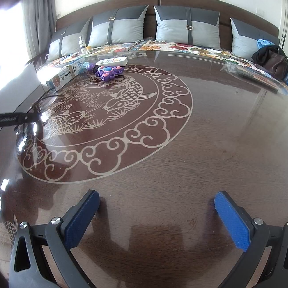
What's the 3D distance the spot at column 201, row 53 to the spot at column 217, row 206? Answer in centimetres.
91.7 centimetres

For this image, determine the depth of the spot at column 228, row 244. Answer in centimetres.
7.6 centimetres

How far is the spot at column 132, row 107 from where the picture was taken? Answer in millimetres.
193 millimetres

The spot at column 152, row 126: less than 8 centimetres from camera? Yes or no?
no

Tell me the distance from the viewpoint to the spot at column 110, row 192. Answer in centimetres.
11.8 centimetres

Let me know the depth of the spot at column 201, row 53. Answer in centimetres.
67.9 centimetres

